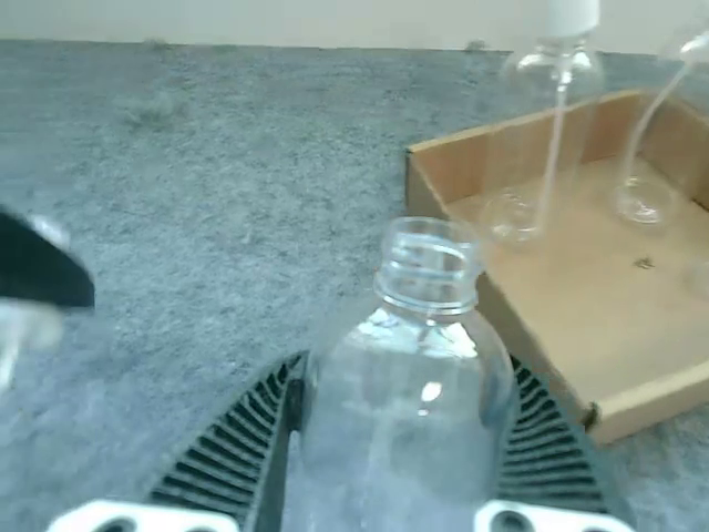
In this photo, of the surface at (310,94) and the cardboard box seen at (444,166), the more distant one is the surface at (310,94).
The estimated depth of the surface at (663,419) from the camera is 19.0 cm.
Along the camera's viewing axis, the surface at (674,206) is 27.0 cm out.
The estimated depth of the surface at (431,129) from the camera is 33.1 cm.
The scene depth at the surface at (239,163) is 31.6 cm.
The scene depth at the surface at (139,456) is 19.7 cm.
